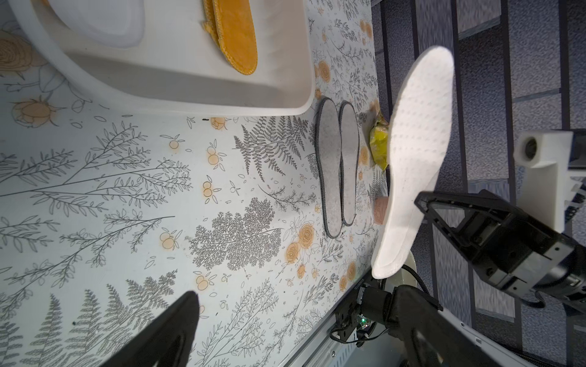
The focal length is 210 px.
claw alignment to the white textured insole at pixel (415, 152) = right: 110 mm; up: 26 mm
